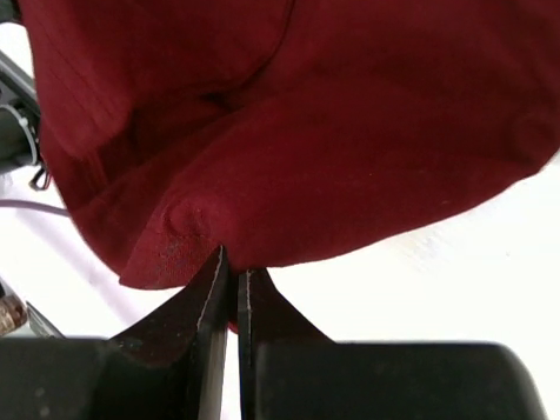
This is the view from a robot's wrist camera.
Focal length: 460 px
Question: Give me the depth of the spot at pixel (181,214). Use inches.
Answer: around 5.7 in

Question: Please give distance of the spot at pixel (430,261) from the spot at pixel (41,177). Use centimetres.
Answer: around 43.4 cm

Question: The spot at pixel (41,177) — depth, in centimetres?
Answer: around 49.8 cm

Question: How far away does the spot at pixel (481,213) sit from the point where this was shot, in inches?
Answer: around 8.2 in

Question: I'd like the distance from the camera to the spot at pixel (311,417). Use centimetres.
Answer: around 3.0 cm

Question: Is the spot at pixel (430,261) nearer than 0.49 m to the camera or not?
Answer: yes

